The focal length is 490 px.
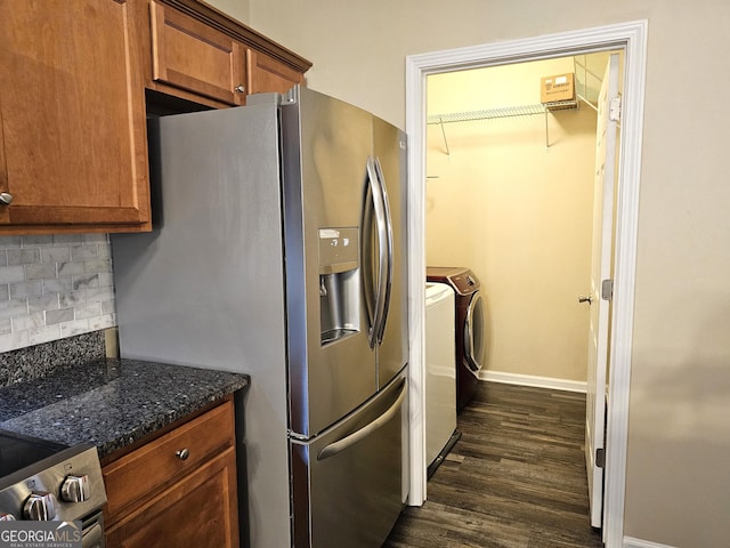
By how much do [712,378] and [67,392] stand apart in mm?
2189

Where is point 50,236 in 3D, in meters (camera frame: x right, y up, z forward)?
(-1.04, 0.12, 1.63)

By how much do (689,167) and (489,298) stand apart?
247 centimetres

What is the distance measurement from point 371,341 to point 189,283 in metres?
0.66

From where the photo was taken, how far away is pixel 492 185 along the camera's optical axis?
4.06 meters

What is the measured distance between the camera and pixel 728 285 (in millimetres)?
1778

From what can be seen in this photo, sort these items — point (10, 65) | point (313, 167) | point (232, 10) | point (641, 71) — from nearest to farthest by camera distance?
point (10, 65)
point (313, 167)
point (641, 71)
point (232, 10)

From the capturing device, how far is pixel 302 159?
1.43 meters

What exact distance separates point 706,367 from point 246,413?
1.67m

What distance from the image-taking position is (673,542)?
1.94 m

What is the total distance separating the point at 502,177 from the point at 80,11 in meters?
3.31

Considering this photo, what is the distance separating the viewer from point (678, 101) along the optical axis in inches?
69.9

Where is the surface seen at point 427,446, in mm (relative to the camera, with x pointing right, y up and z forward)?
(330, -917, 2611)

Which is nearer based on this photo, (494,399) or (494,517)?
(494,517)

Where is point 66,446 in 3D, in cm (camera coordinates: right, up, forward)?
(-65, -37, 107)

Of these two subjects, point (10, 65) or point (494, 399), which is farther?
point (494, 399)

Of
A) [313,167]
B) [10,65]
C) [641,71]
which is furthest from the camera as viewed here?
[641,71]

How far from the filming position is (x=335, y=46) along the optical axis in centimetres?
228

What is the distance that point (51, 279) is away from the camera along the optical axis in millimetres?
1636

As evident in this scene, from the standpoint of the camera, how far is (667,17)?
176cm

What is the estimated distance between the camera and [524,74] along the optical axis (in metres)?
3.88

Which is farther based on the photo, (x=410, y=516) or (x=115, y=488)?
(x=410, y=516)

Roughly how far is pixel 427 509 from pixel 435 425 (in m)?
0.46
